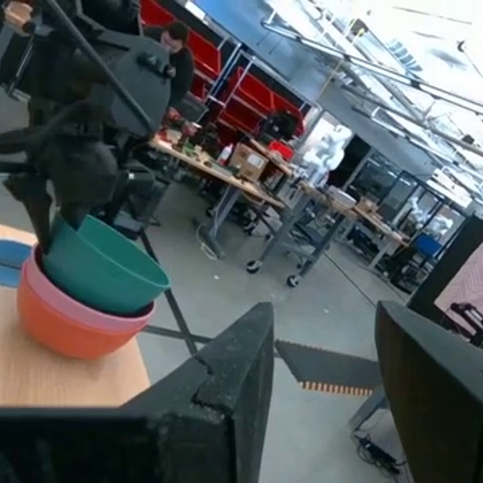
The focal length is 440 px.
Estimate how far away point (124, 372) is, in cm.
52.1
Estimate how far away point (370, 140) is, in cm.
535.3
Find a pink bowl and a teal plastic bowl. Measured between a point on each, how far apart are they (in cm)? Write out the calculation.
Pink bowl: pixel (95, 319), depth ≈ 43.5 cm
Teal plastic bowl: pixel (98, 267), depth ≈ 43.5 cm
Gap in the image plane ≈ 5.3 cm
Depth gap = 43.5 − 43.5 = 0.0 cm
Total distance = √(gap in the image plane² + depth gap²) = √(5.3² + 0.0²) = 5.3 cm
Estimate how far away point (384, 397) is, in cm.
272.0
